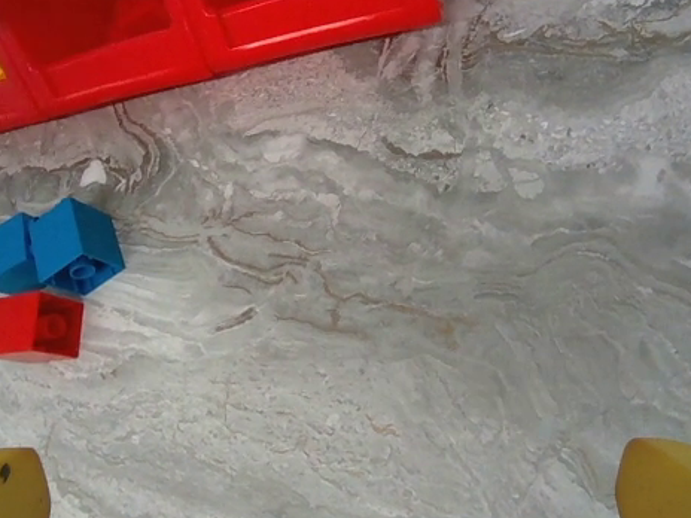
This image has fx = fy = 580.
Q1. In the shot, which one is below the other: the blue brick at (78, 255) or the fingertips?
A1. In the shot, the fingertips are below the blue brick at (78, 255).

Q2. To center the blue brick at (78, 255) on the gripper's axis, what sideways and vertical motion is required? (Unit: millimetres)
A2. Move the gripper 128 millimetres left and 56 millimetres down.

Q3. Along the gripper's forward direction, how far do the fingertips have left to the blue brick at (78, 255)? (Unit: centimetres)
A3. 20.0 centimetres along the approach axis.

